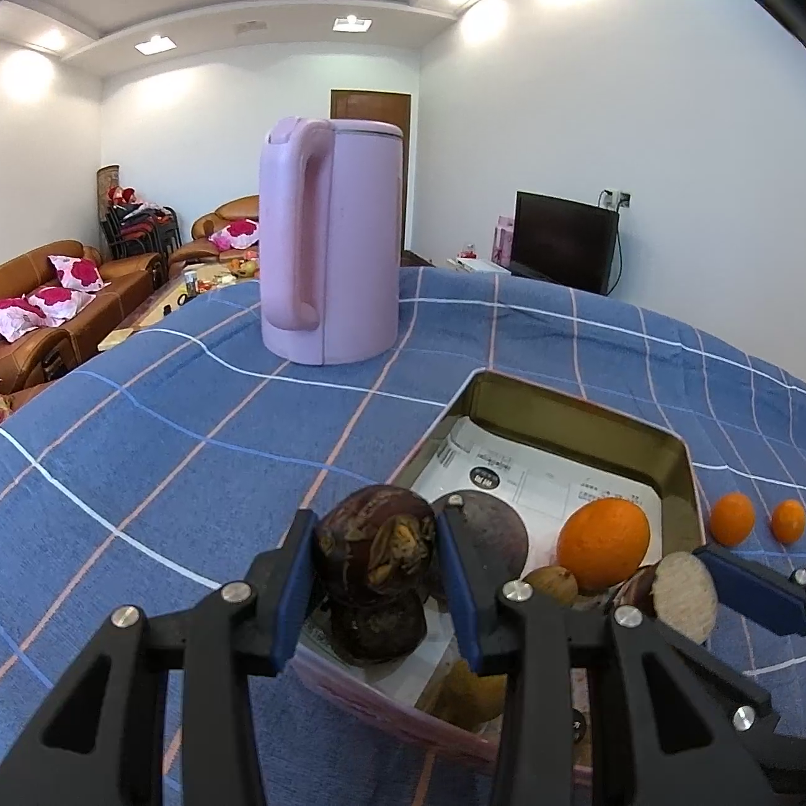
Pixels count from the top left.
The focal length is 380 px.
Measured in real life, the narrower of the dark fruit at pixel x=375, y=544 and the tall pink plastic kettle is the dark fruit.
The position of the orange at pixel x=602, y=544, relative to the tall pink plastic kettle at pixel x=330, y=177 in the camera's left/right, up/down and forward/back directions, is 131 mm right, 236 mm down and 104 mm back.
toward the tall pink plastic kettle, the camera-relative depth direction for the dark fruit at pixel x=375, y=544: farther
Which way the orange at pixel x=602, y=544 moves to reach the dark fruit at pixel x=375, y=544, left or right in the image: left.
